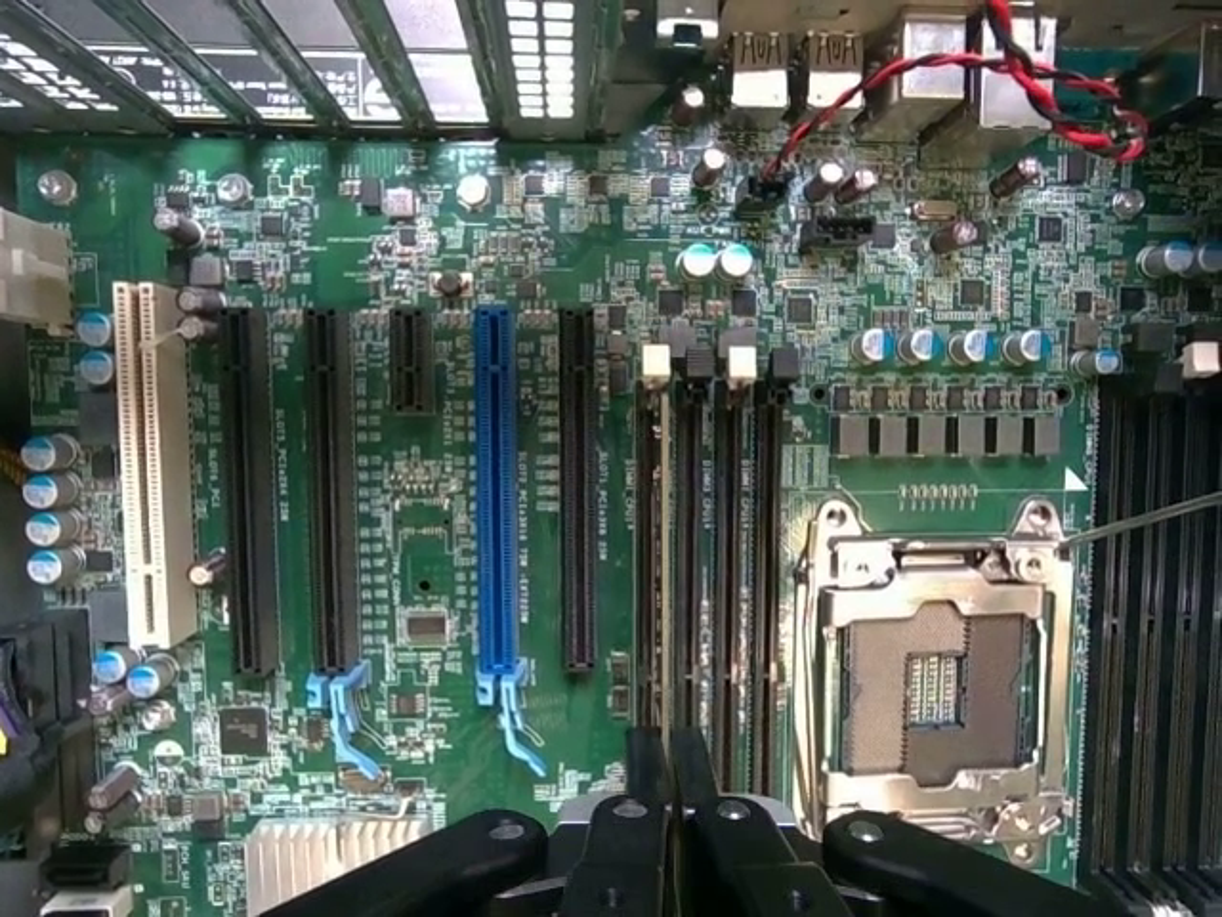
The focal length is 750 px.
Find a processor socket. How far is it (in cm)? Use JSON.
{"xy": [930, 667], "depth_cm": 20.2}
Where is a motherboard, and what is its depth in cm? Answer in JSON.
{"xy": [451, 463], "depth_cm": 19.3}
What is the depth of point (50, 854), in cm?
19.1
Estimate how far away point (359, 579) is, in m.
0.194
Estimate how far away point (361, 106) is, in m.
0.185
